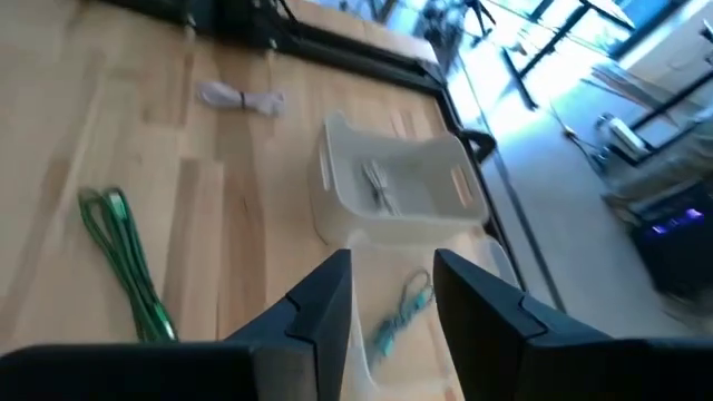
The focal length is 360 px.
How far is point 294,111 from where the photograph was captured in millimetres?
493

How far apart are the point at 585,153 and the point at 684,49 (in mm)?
1724

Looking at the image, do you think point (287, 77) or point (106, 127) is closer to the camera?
point (106, 127)

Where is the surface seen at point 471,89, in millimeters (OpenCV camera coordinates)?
(792, -819, 2631)

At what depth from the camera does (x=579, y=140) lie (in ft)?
9.443

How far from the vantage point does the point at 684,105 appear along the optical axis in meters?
2.992

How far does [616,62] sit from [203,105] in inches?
193.14

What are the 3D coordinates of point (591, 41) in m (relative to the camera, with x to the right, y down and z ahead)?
(2.503, -1.762, 3.939)

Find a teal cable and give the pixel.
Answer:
(402, 313)

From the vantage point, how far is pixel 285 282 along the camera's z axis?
1.181ft

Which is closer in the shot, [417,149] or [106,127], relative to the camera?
[106,127]

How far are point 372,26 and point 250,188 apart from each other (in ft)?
1.528

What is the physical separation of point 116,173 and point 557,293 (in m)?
2.016

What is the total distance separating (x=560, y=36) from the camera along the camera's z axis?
2770mm

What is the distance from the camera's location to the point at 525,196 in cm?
219.4

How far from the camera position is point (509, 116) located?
2.659m

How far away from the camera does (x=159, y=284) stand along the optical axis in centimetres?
30.9

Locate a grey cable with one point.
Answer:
[377,183]

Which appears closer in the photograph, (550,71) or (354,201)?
(354,201)
